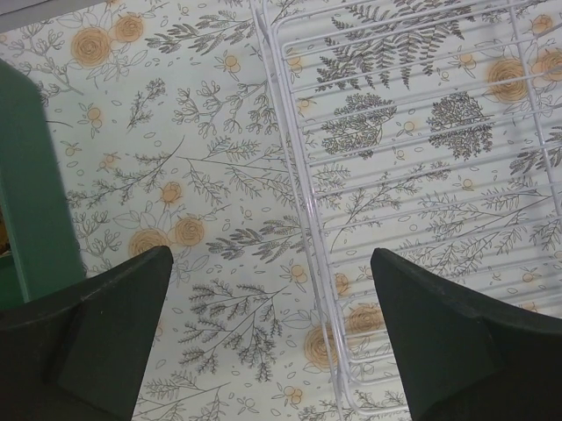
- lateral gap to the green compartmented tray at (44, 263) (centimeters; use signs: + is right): -18
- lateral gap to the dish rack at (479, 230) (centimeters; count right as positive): 18
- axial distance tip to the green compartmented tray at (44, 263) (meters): 0.06
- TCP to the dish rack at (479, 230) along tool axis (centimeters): 10
